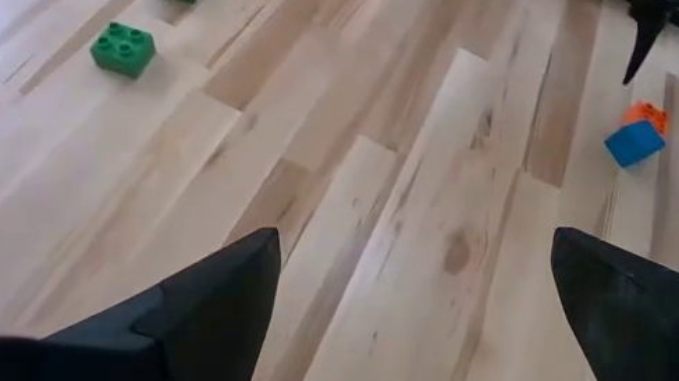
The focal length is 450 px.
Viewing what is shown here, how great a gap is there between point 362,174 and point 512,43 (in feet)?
0.760

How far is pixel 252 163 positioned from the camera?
0.344 meters

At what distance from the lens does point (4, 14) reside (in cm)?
36.6

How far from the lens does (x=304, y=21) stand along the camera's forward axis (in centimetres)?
41.2

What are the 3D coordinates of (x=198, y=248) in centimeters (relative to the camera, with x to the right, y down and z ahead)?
(-9.3, 3.8, 31.2)

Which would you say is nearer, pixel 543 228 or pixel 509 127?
pixel 543 228

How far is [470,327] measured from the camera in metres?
0.315

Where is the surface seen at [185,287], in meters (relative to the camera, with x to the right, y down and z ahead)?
(-0.024, 0.015, 0.075)

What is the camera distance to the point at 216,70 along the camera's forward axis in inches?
14.75

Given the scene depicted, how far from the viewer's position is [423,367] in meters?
0.300

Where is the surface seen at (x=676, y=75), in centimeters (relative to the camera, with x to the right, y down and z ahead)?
(38.1, -13.0, 46.9)

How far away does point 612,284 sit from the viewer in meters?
0.079

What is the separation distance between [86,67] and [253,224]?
0.594ft

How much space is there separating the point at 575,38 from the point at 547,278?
0.287 metres

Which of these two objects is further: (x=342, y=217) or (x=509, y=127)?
(x=509, y=127)

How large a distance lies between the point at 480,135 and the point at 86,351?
1.238 feet

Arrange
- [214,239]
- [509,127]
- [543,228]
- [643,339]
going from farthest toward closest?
[509,127] > [543,228] > [214,239] > [643,339]

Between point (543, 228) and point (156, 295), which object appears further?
point (543, 228)

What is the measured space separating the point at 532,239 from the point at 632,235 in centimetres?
9.8

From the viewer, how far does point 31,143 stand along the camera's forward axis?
0.326m

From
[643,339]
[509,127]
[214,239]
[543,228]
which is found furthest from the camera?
[509,127]

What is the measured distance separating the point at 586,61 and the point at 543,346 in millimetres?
309

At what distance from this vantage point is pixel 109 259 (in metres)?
0.302
